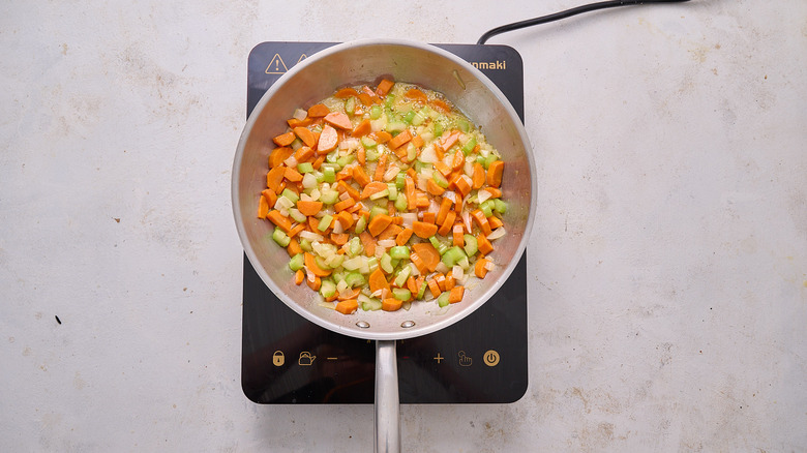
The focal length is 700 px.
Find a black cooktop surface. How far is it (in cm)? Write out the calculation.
Position in the image: (350, 359)
Opposite edges: (331, 42), (371, 402)
Apparent size = sqrt((371 - 331)^2 + (402 - 42)^2) = 362 px
Actual size: about 35.5 cm
Distance = focal length * actual size / apparent size = 700 * 35.5 / 362 = 68.6 cm
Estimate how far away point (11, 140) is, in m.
0.746
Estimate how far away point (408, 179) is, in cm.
65.9
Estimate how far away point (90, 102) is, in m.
0.748
